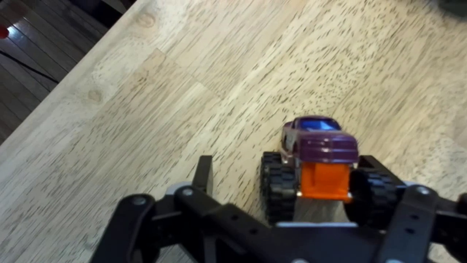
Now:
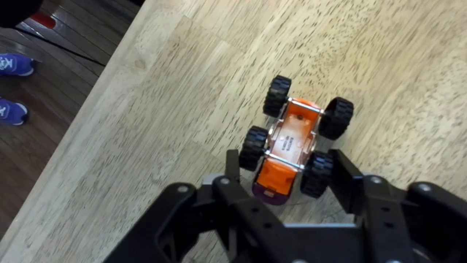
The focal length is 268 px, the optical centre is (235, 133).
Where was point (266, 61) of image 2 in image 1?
[246, 112]
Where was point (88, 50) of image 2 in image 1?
[48, 67]
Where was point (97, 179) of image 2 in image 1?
[9, 237]
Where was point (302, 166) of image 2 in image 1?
hidden
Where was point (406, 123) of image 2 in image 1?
hidden
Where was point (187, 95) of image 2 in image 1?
[148, 139]
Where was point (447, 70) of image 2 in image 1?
[436, 146]
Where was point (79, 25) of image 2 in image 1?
[42, 40]
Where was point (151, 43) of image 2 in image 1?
[112, 73]
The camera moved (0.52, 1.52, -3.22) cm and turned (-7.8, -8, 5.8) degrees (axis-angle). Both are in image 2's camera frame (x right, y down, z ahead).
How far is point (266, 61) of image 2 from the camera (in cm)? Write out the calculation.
Same point in image 1: (246, 112)
Lens distortion: small
Corrected for the turn = (246, 112) rotated by (7.8, 8, -5.8) degrees = (280, 71)
Disparity in x = 280 − 266 = 14 px
Pixels from centre = 280 − 235 = 45 px
Depth = (focal length × move right − pixels from centre × move ahead) ÷ disparity = (268 × 0.52 − 45 × (-3.22)) ÷ 14 = (139.36 − (-144.9)) ÷ 14 = 284.26 ÷ 14 = 20.3 cm
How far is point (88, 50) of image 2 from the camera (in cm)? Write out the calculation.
Same point in image 1: (48, 67)
Lens distortion: small
Corrected for the turn = (48, 67) rotated by (7.8, 8, -5.8) degrees = (86, 51)
Disparity in x = 86 − 88 = -2 px, too small to triangulate
Depth ≈ 132.6 cm
